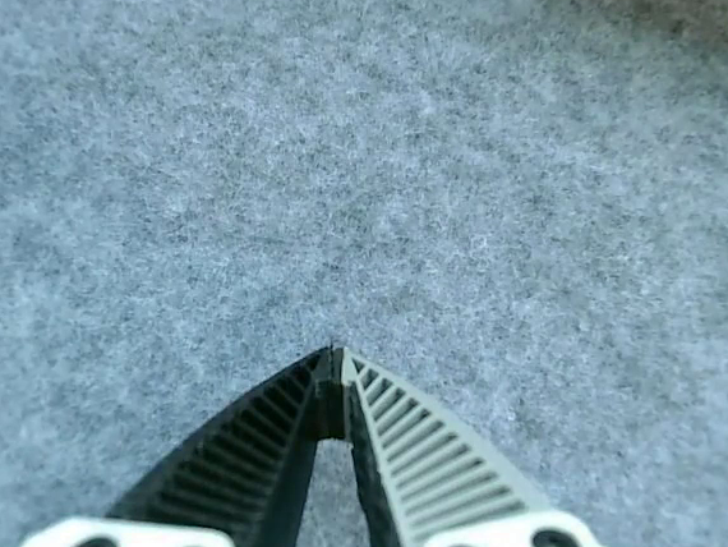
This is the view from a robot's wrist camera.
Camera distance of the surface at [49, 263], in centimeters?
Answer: ~12.4 cm
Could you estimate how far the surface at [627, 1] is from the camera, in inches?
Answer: ~5.3 in
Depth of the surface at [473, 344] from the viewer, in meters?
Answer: ~0.128 m
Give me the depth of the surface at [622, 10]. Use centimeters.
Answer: ~13.4 cm
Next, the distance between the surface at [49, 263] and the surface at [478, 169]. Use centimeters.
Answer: ~9.6 cm
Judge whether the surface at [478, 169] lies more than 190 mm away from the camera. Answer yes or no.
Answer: no
